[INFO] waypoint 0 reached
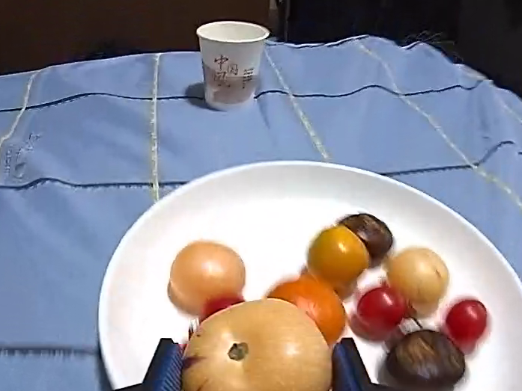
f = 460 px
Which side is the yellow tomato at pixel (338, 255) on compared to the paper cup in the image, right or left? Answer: right
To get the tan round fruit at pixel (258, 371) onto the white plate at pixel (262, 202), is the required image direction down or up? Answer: up
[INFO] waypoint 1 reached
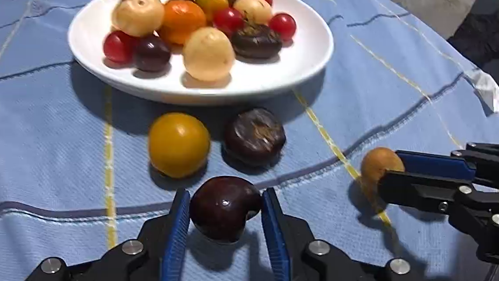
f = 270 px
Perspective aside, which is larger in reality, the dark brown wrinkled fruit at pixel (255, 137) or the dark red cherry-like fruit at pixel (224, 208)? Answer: the dark brown wrinkled fruit
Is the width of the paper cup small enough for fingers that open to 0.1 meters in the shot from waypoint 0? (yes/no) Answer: yes
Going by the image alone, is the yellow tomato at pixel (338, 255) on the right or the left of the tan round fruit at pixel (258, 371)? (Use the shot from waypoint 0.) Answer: right
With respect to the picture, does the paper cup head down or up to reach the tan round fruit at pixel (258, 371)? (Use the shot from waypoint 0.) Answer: down
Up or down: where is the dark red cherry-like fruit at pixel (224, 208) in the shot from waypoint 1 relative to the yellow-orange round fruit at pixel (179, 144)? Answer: down
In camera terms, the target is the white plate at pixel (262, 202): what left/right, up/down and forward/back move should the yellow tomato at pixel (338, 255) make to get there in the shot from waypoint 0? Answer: 0.044 meters left, 0.035 meters up, 0.061 meters forward
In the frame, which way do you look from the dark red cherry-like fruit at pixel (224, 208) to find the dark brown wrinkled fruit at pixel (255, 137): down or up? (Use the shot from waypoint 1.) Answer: up
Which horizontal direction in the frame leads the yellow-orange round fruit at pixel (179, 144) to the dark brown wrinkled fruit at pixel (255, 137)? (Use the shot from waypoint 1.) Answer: right
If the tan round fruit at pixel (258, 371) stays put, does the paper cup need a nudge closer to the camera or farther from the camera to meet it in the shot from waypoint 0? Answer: closer
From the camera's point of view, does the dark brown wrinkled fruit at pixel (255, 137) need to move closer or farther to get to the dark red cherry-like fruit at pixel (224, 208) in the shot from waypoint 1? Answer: closer
